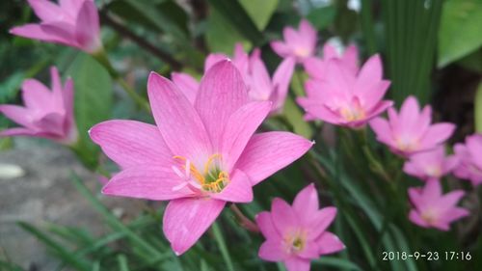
**Camera distance of the green leaf @ (x=90, y=102), in meters? Use a full sentence.**
From the viewpoint of this photo, the green leaf @ (x=90, y=102) is 0.392m away.

**Say the depth of the pink petal @ (x=147, y=183). (Unit: meters) Use a full sentence.**
From the look of it, the pink petal @ (x=147, y=183) is 0.217m from the camera.

**What's the distance from my viewpoint to the flower center @ (x=204, y=176), in meters? Use a full sentence.**
In this image, the depth of the flower center @ (x=204, y=176) is roughly 0.237m.

**From the camera, how far is the flower stem @ (x=244, y=220), in meters? Tell me briefly.**
The flower stem @ (x=244, y=220) appears at a camera distance of 0.240m.

